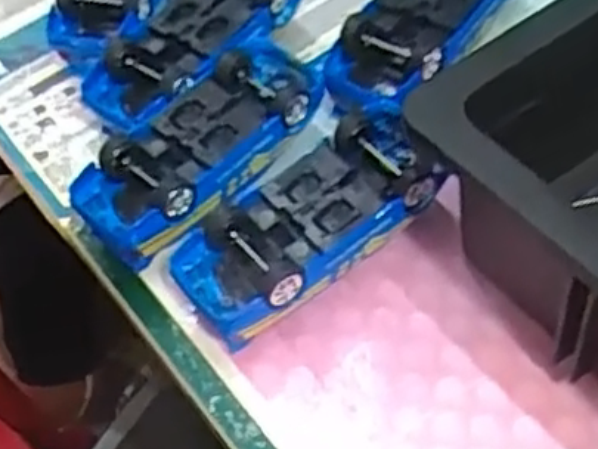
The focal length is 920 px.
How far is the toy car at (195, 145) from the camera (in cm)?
44.7
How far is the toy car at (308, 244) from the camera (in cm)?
41.9
